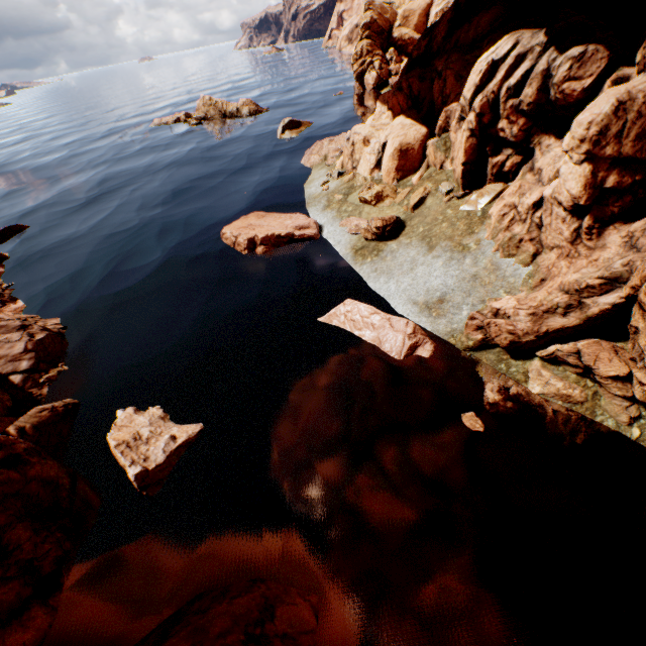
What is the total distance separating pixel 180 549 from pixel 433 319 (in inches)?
361

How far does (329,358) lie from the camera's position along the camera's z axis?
10258 mm

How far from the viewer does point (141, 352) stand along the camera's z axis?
38.6 feet

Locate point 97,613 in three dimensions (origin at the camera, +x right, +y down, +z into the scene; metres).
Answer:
(-4.48, 5.77, 6.42)

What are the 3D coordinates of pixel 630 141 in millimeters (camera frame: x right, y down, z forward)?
(6055, -3569, 6363)

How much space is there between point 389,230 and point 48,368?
45.0ft

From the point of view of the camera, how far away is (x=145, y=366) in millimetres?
11188

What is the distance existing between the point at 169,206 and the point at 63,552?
2030 centimetres

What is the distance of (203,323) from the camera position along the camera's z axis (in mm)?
12453

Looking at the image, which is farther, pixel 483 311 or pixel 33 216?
pixel 33 216

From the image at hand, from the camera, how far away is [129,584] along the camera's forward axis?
21.9 feet

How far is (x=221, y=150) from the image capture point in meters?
30.5

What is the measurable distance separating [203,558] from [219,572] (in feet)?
1.59

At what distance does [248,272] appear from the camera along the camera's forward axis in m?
14.6

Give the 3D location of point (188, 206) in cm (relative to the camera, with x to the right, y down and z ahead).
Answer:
(-897, -776, 2150)

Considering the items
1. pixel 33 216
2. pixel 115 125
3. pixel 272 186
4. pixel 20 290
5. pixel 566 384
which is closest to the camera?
pixel 566 384

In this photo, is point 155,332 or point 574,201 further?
point 155,332

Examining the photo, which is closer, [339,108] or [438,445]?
[438,445]

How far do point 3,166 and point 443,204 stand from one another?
179 ft

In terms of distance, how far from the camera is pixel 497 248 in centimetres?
1032

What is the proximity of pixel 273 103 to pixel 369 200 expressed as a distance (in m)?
39.6

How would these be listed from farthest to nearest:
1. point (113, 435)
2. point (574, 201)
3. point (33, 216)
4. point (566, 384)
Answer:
point (33, 216), point (113, 435), point (566, 384), point (574, 201)

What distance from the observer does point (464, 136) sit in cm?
1102
